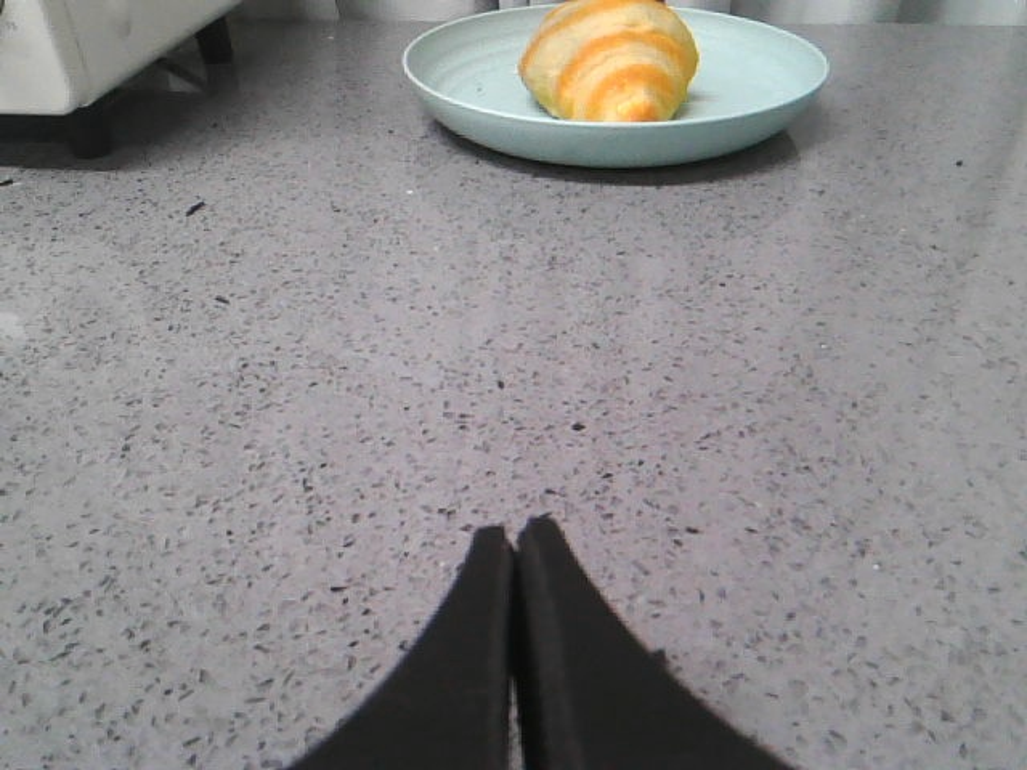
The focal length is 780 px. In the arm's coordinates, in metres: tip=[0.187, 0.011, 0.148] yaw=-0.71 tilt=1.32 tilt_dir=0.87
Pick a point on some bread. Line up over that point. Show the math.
Bread: pixel (604, 60)
Going straight down, the gripper lands at: (531, 732)
Offset right in the picture ≈ 0.041 m
Offset up in the picture ≈ 0.286 m
Picture right, in the arm's axes = (cos(yaw), sin(yaw)) = (cos(-0.71), sin(-0.71)) = (0.758, -0.652)
Picture up, in the arm's axes = (-sin(yaw), cos(yaw)) = (0.652, 0.758)
Move = offset right × picture right + offset up × picture up = 0.041 × (0.758, -0.652) + 0.286 × (0.652, 0.758) = (0.218, 0.190) m
New position = tip + move = (0.187, 0.011) + (0.218, 0.190) = (0.405, 0.201) m
Distance to move = √(0.218² + 0.190²) = 0.289 m
Already lined up (within 0.02 m)? 0.289 ≥ 0.02, so no
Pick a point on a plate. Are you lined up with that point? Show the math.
Plate: pixel (761, 72)
Going straight down, the gripper lands at: (531, 732)
Offset right in the picture ≈ 0.130 m
Offset up in the picture ≈ 0.345 m
Picture right, in the arm's axes = (cos(yaw), sin(yaw)) = (cos(-0.71), sin(-0.71)) = (0.758, -0.652)
Picture up, in the arm's axes = (-sin(yaw), cos(yaw)) = (0.652, 0.758)
Move = offset right × picture right + offset up × picture up = 0.130 × (0.758, -0.652) + 0.345 × (0.652, 0.758) = (0.323, 0.177) m
New position = tip + move = (0.187, 0.011) + (0.323, 0.177) = (0.510, 0.188) m
Distance to move = √(0.323² + 0.177²) = 0.368 m
Lined up (within 0.02 m)? 0.368 ≥ 0.02, so no
